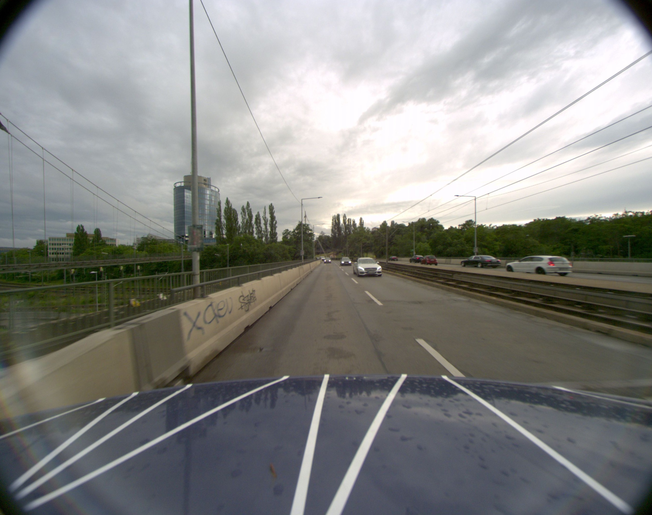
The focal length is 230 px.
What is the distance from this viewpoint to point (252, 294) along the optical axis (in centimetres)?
577

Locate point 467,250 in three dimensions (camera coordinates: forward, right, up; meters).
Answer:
(65.54, 40.27, 2.79)

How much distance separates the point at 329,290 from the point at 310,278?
621cm

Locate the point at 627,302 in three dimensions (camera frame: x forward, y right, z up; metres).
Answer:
(8.11, 10.63, -1.51)

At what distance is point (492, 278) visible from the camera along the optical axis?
57.6 feet

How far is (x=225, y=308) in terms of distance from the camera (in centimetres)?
426

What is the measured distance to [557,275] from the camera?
14947mm

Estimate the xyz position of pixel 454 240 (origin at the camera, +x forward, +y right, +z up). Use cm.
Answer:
(7013, 3896, 608)

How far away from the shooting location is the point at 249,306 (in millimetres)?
5490

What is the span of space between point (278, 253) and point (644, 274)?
220ft

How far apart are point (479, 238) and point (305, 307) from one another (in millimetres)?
79819

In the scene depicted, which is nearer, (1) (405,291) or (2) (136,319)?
(2) (136,319)

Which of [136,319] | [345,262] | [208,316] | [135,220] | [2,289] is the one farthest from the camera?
[2,289]

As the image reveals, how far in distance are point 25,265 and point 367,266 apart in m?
51.9

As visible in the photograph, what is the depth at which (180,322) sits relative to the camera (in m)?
3.01

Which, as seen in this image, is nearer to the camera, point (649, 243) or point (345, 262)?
point (345, 262)

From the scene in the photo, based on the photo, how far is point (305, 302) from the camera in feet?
28.2

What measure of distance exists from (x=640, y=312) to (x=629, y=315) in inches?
9.5

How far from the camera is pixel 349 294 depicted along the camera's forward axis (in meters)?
10.5

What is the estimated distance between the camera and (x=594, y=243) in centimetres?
6953

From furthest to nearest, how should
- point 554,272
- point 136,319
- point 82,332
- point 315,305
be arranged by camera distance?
point 554,272, point 315,305, point 136,319, point 82,332

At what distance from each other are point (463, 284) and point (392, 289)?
5.54 metres
